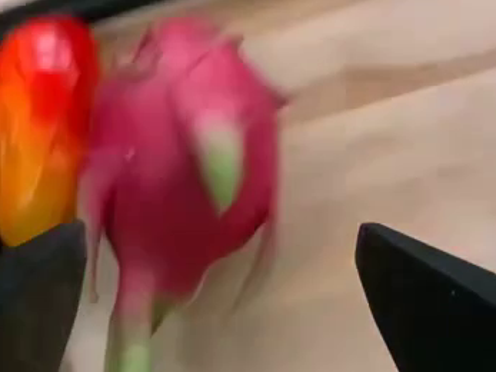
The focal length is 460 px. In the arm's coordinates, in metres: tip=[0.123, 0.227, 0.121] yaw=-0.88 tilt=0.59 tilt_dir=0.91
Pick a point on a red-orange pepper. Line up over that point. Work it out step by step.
Red-orange pepper: pixel (37, 125)
Going straight down, the gripper lands at: (248, 257)
Offset right in the picture ~ -0.106 m
Offset up in the picture ~ 0.068 m
Picture right, in the arm's axes = (cos(yaw), sin(yaw)) = (cos(-0.88), sin(-0.88)) = (0.637, -0.771)
Picture up, in the arm's axes = (-sin(yaw), cos(yaw)) = (0.771, 0.637)
Move = offset right * picture right + offset up * picture up = -0.106 * (0.637, -0.771) + 0.068 * (0.771, 0.637) = (-0.015, 0.125) m
New position = tip + move = (0.123, 0.227) + (-0.015, 0.125) = (0.108, 0.352) m
Distance to move = sqrt((-0.015)**2 + 0.125**2) = 0.126 m
Lined up already (within 0.02 m)? 0.126 >= 0.02, so no
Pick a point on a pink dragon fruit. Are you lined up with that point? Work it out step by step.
Pink dragon fruit: pixel (179, 160)
Going straight down, the gripper lands at: (248, 257)
Offset right in the picture ~ -0.024 m
Offset up in the picture ~ 0.035 m
Picture right, in the arm's axes = (cos(yaw), sin(yaw)) = (cos(-0.88), sin(-0.88)) = (0.637, -0.771)
Picture up, in the arm's axes = (-sin(yaw), cos(yaw)) = (0.771, 0.637)
Move = offset right * picture right + offset up * picture up = -0.024 * (0.637, -0.771) + 0.035 * (0.771, 0.637) = (0.012, 0.041) m
New position = tip + move = (0.123, 0.227) + (0.012, 0.041) = (0.135, 0.268) m
Distance to move = sqrt(0.012**2 + 0.041**2) = 0.043 m
Lined up (within 0.02 m)? 0.043 >= 0.02, so no
